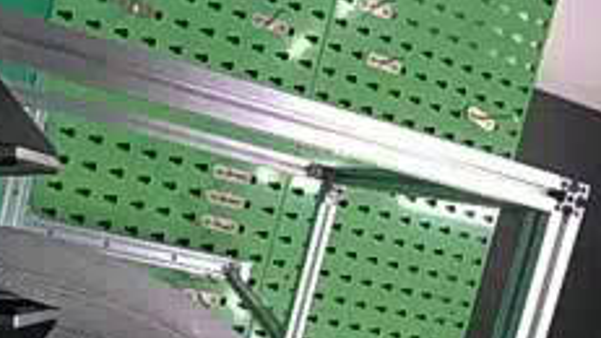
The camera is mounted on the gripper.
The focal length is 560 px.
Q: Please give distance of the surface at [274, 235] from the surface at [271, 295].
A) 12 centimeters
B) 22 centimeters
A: A
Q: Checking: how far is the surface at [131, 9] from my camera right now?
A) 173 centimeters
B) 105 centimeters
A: B
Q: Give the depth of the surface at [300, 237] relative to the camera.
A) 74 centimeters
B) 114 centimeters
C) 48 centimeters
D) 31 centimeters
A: B
